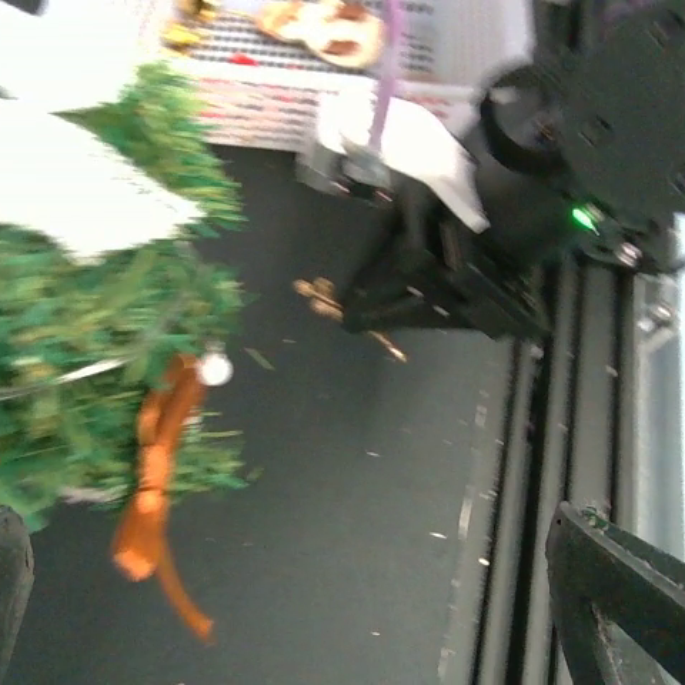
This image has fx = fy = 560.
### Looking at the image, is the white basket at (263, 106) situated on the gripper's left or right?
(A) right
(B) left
(B)

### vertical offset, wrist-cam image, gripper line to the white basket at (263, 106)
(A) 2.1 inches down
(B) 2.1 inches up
(B)

